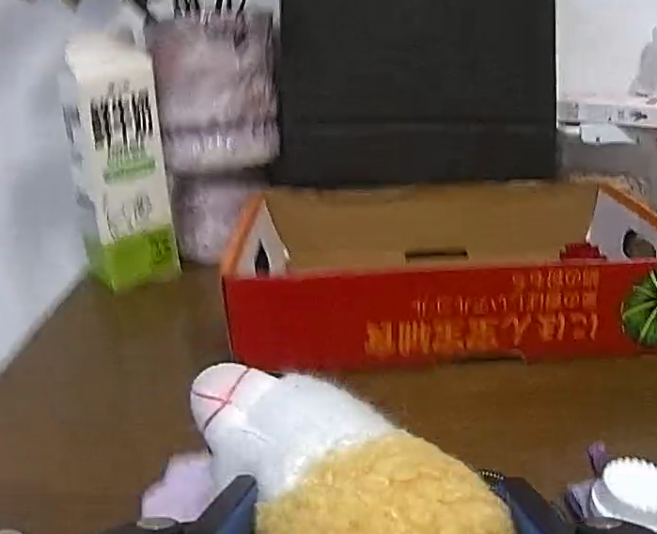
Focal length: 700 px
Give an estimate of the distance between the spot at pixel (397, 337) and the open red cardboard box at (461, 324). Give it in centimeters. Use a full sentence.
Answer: The real-world distance between the spot at pixel (397, 337) and the open red cardboard box at (461, 324) is approximately 4.1 centimeters.
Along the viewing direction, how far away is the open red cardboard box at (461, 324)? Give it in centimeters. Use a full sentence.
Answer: The open red cardboard box at (461, 324) lies at roughly 43.2 centimeters from the camera.
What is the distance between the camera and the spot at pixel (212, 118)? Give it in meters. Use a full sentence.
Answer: From the lens, the spot at pixel (212, 118) is about 0.612 meters away.
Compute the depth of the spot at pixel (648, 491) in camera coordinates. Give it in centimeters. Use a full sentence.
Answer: The spot at pixel (648, 491) has a depth from the camera of 26.8 centimeters.
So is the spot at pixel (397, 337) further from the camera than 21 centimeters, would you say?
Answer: Yes.
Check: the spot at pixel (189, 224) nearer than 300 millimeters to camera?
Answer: No.
